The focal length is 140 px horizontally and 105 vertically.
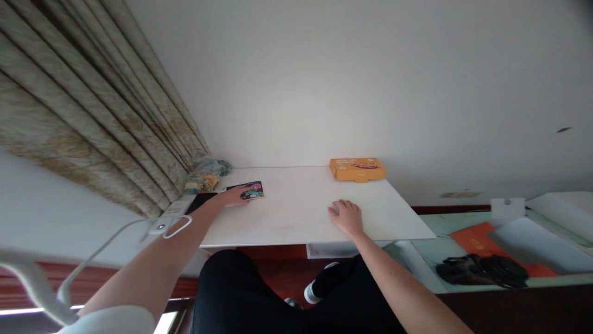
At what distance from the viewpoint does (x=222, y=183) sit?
68.5 centimetres

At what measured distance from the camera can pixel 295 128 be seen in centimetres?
120.4

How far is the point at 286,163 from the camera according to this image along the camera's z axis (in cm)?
121.6

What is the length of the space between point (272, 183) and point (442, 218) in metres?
0.942

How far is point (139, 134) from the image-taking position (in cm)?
38.8

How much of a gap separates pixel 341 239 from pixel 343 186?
295 millimetres

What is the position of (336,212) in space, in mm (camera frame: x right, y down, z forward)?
(144, 203, 488)

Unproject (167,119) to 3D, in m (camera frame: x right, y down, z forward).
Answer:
(-0.421, -0.214, 0.482)

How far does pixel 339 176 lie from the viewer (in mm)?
649

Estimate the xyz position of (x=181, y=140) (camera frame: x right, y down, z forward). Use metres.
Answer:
(-0.434, -0.138, 0.558)

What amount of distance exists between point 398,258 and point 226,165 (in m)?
1.018

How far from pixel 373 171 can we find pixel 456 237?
555mm

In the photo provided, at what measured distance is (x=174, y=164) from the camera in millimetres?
543

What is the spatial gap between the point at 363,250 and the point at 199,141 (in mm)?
772

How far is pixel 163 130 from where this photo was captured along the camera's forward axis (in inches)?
19.59

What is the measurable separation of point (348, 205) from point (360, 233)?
0.129 meters

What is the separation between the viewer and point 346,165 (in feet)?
2.211

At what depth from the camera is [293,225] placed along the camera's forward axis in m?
0.462
